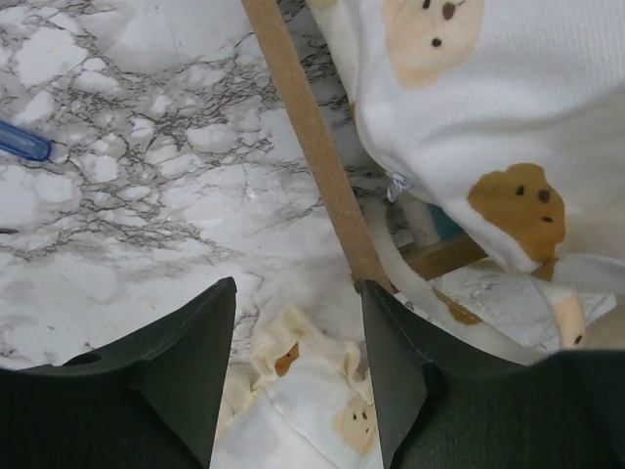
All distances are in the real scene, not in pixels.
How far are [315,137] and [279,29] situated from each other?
4.3cm

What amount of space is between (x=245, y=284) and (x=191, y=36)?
0.198m

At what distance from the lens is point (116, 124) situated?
0.989ft

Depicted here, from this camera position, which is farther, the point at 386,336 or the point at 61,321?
the point at 61,321

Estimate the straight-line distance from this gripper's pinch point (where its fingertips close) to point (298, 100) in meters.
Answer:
0.073

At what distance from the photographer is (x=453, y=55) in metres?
0.124

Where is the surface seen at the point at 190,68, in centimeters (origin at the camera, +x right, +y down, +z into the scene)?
(-9.7, -13.3, 29.6)

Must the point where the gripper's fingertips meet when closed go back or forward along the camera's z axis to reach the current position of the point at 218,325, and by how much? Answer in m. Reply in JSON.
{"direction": "back", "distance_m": 0.031}

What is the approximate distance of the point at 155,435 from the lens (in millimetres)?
73

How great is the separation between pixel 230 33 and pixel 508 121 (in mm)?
242

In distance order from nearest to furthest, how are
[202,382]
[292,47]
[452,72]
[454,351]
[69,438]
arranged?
[69,438] → [454,351] → [202,382] → [452,72] → [292,47]

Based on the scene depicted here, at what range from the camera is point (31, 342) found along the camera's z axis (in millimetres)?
317

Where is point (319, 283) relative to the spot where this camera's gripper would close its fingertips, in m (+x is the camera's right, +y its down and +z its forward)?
(0.010, 0.017, 0.156)

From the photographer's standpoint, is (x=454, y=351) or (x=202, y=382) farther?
(x=202, y=382)

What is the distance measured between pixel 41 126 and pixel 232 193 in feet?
0.538

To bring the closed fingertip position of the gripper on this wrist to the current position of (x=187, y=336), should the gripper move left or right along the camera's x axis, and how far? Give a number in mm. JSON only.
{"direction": "left", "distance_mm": 24}

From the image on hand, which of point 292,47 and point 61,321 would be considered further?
point 61,321

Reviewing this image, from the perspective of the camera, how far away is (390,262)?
159 mm

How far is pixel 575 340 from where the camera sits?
13.6cm

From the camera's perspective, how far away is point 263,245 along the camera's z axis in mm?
304

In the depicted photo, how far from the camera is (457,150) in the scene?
0.439 feet

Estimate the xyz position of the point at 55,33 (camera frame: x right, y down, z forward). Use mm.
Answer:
(-205, -162, 298)

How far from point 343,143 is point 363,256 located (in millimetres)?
165

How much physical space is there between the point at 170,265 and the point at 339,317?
0.142m

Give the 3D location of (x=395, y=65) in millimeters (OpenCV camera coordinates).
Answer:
(28, -60, 133)

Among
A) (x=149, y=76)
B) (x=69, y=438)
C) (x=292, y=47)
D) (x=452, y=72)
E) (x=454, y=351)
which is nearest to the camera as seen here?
(x=69, y=438)

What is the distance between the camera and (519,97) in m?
0.123
